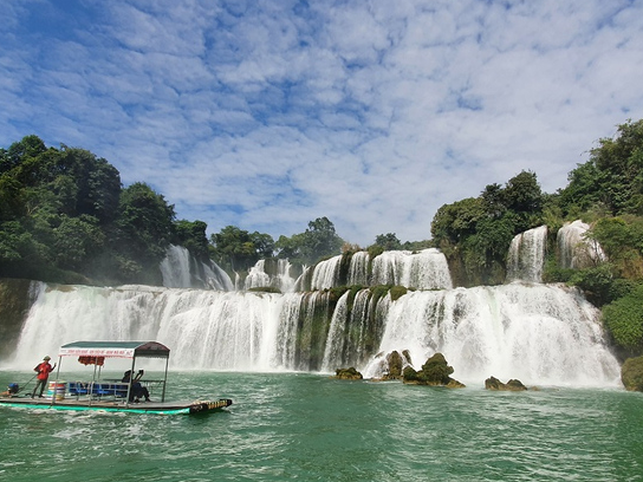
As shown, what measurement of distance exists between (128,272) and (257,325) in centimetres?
2008

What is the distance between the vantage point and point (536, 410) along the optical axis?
13692 mm

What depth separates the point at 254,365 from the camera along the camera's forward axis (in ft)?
88.8

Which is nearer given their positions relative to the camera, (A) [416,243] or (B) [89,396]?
(B) [89,396]

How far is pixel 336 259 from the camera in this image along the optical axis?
36.4 meters

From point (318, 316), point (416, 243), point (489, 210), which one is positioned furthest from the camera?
point (416, 243)

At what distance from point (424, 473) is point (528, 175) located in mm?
33126

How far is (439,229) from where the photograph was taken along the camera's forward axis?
3943cm

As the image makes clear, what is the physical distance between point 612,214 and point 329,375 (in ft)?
77.4

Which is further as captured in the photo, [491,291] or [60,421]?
[491,291]

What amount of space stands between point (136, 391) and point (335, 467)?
7.16 metres

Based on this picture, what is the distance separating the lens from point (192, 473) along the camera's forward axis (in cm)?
695

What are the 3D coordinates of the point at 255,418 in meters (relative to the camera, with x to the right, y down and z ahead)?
(-1.73, 4.66, 11.57)

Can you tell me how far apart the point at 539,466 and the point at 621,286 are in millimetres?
17876

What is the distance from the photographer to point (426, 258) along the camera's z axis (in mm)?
33660

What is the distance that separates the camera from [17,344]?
26.7m

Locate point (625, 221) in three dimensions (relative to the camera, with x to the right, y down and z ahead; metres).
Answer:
(15.80, -0.95, 25.96)

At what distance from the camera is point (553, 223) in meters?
30.4

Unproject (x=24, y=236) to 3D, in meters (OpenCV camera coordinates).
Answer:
(-20.77, -0.29, 29.59)

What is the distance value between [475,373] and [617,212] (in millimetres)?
19275

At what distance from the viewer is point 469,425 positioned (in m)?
11.4

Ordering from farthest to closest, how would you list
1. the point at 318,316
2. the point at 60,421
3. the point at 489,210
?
1. the point at 489,210
2. the point at 318,316
3. the point at 60,421

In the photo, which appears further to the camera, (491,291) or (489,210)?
(489,210)
